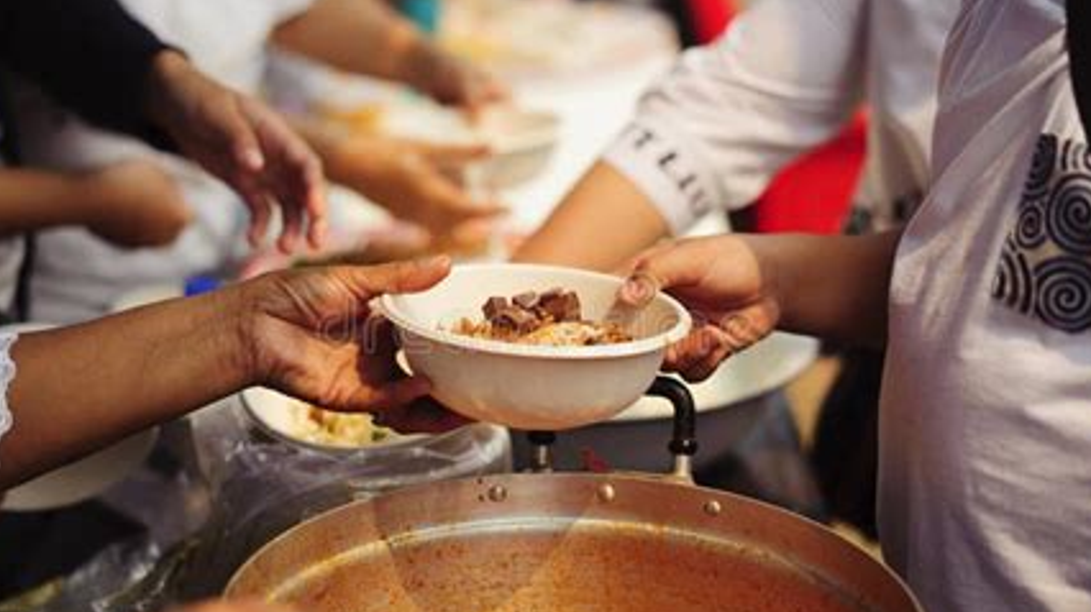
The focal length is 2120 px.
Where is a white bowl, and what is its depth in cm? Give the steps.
Pixel: (531, 367)
Edges: (400, 336), (662, 359)
Apparent size = √((662 − 400)² + (359 − 336)²) = 263 px
Real size ≈ 14.0 cm
Distance = focal length × real size ÷ apparent size = 2120 × 14.0 ÷ 263 = 112.9 cm
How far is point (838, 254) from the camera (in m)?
1.34
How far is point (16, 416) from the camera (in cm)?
114.9
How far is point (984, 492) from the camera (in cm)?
114.2
